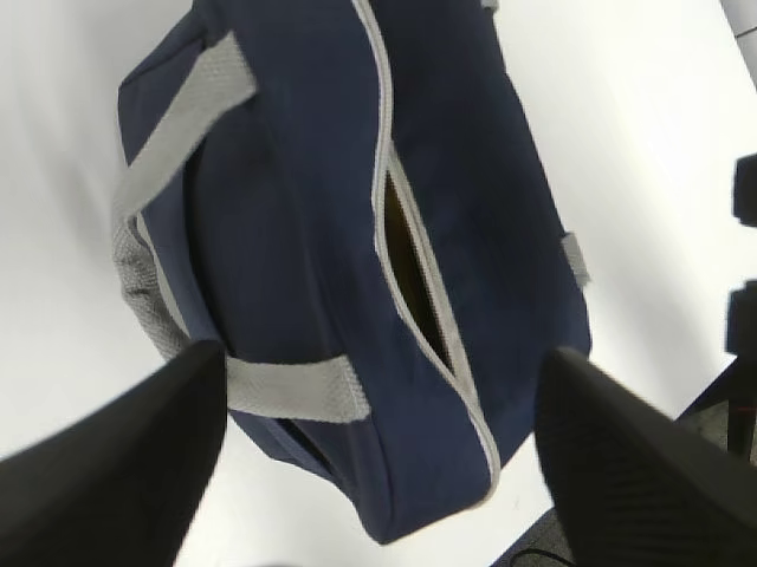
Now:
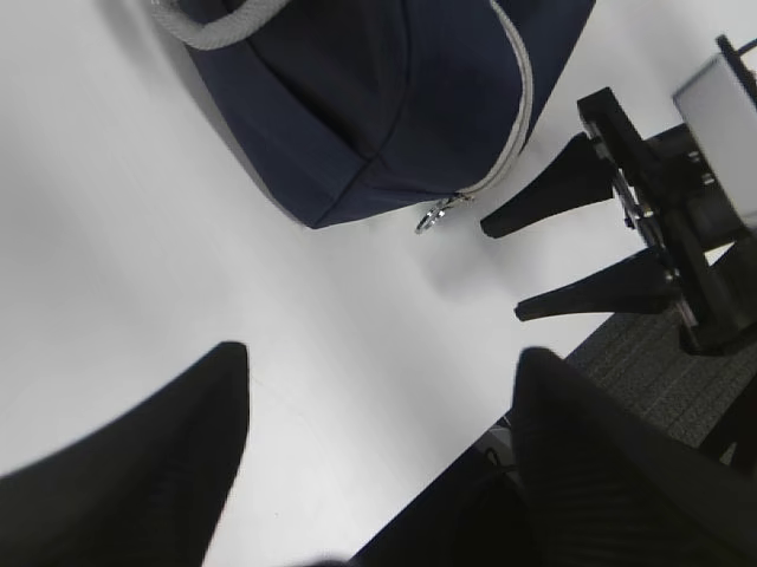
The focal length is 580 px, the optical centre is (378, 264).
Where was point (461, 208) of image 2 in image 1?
hidden
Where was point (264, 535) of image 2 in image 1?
out of view
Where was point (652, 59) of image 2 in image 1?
[602, 267]
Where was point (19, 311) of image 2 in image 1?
out of view
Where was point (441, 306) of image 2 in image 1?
hidden
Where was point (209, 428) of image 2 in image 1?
on the gripper
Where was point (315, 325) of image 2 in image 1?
[262, 542]
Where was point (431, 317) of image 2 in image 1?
hidden
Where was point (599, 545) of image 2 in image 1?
on the gripper
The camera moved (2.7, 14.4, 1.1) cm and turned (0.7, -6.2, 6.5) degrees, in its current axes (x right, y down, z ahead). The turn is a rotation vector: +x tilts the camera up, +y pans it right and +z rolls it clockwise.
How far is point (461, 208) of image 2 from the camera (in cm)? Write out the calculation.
Match in image 1: hidden, so can't triangulate
Depth ~ 39.2 cm
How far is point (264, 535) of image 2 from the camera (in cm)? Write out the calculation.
Match in image 1: out of view, so can't triangulate
Depth ~ 32.8 cm
